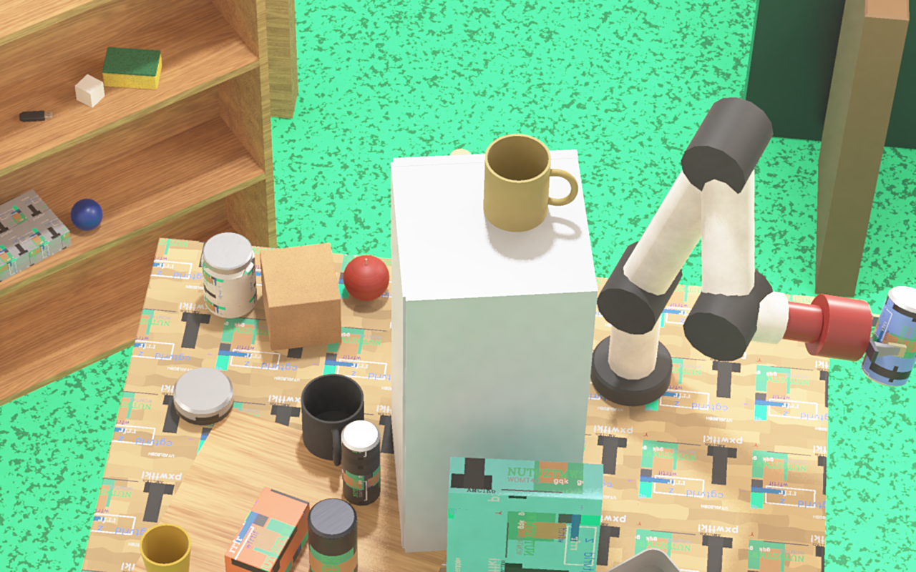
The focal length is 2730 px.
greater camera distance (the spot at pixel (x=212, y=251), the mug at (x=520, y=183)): the spot at pixel (x=212, y=251)
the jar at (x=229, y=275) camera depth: 3.94 m
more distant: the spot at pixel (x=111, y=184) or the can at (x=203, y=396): the spot at pixel (x=111, y=184)
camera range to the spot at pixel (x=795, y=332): 3.57 m
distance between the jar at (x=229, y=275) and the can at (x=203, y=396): 0.19 m
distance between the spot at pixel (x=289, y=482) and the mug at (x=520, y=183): 0.69 m
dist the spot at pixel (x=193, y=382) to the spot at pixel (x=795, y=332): 0.88 m
